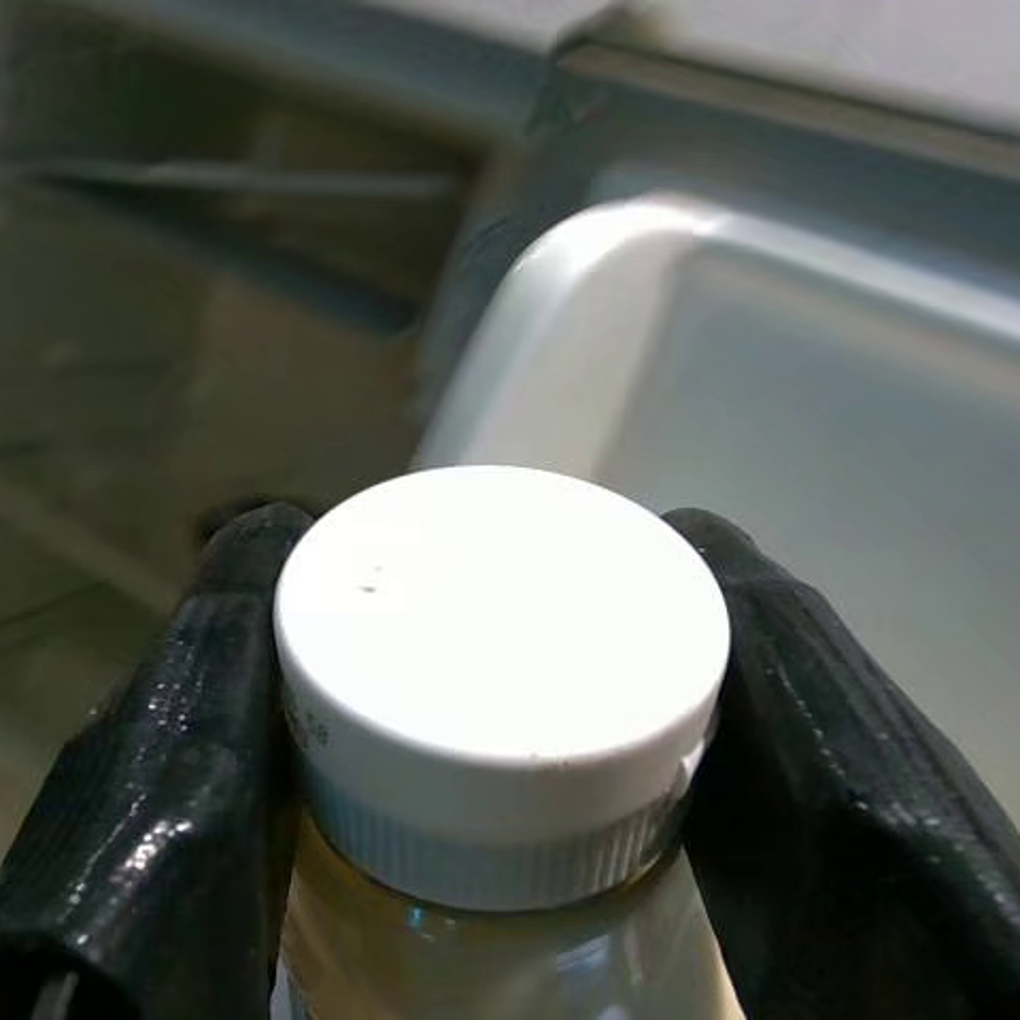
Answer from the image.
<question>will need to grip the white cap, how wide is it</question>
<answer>That'd be about 32mm.</answer>
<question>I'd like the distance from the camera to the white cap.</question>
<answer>Around 66mm.</answer>
